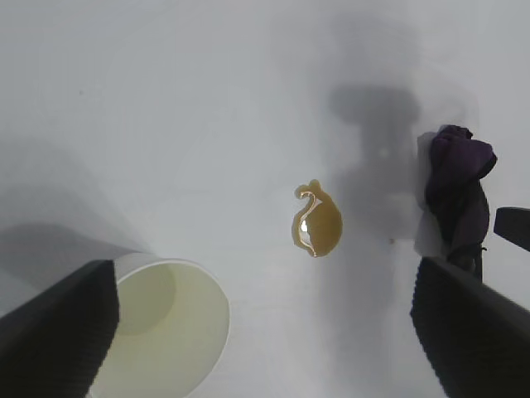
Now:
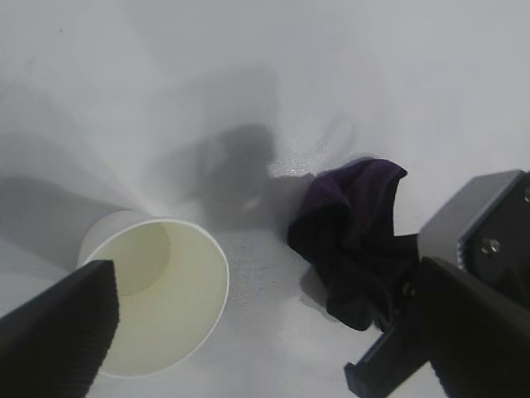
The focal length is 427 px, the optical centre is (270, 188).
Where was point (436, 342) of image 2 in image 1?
on the gripper
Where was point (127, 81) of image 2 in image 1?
[138, 134]
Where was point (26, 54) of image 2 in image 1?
[48, 112]
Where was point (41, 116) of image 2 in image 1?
[60, 167]
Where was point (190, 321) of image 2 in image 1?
[194, 359]
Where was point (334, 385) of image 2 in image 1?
out of view
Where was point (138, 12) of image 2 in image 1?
[149, 73]
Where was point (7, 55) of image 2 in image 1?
[31, 114]
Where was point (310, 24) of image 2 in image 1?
[305, 78]
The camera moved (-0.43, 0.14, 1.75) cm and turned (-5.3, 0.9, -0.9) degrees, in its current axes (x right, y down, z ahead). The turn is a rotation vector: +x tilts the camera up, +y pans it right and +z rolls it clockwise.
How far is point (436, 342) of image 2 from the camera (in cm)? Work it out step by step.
In image 1: it moves with the camera, so can't triangulate
Depth ≈ 11.1 cm
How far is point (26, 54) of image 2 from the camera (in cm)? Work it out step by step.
In image 1: (48, 112)
Lens distortion: small
With the camera's turn undone = (48, 112) rotated by (5.3, -0.9, 0.9) degrees = (36, 66)
Shift in y = 66 - 54 = 12 px
Pixels from centre = 66 - 188 = -122 px
Depth = (focal length * move down - pixels from centre * move ahead) / shift = (427 * 0.14 - (-122) * 1.75) / 12 = (59.78 - (-213.5)) / 12 = 273.28 / 12 = 22.8 cm
